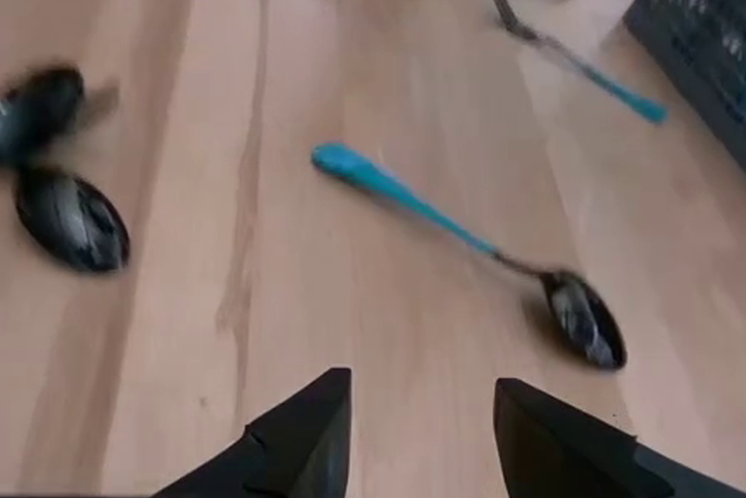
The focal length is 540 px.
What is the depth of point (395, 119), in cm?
33.0
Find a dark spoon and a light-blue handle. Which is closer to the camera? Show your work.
Dark spoon: at (70, 220), depth ≈ 21.9 cm
Light-blue handle: at (337, 159), depth ≈ 28.6 cm
Compare the depths: 21.9 < 28.6
Closer to the camera: dark spoon
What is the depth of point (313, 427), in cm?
7.6
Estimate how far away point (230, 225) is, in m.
0.26
